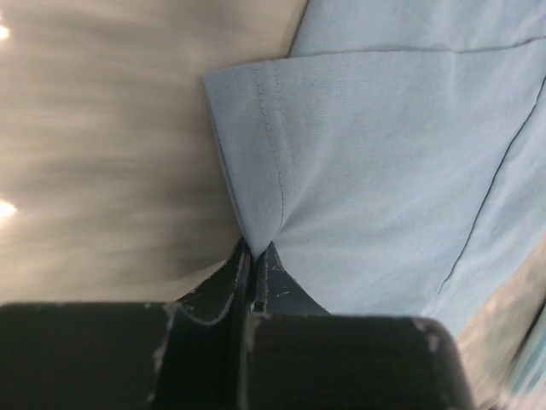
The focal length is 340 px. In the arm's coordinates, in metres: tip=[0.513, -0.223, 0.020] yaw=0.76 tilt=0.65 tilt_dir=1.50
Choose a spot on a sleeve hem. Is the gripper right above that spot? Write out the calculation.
Sleeve hem: at (257, 171)
Spot straight below the gripper: (255, 243)
Gap right in the picture ≈ -0.001 m
Gap up in the picture ≈ 0.037 m
Picture right, in the arm's axes = (cos(yaw), sin(yaw)) = (cos(0.76), sin(0.76)) = (0.725, 0.689)
Picture up, in the arm's axes = (-sin(yaw), cos(yaw)) = (-0.689, 0.725)
Move = gap right * picture right + gap up * picture up = -0.001 * (0.725, 0.689) + 0.037 * (-0.689, 0.725) = (-0.026, 0.026) m
New position = tip + move = (0.513, -0.223) + (-0.026, 0.026) = (0.487, -0.197) m
Distance to move = sqrt((-0.026)^2 + 0.026^2) = 0.037 m
Lined up (within 0.02 m)? 0.037 >= 0.02, so no
